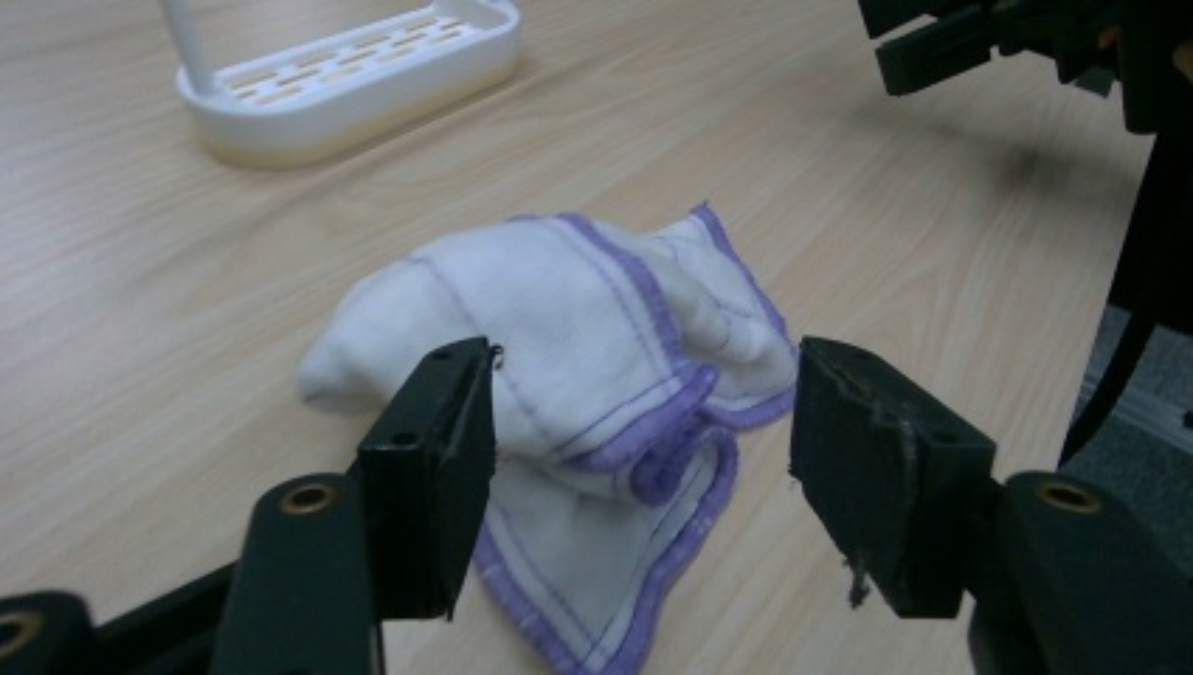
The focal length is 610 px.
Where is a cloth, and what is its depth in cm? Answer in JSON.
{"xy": [631, 319], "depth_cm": 14.5}
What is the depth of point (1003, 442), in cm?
19.9
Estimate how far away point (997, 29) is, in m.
0.239
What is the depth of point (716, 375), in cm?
14.5
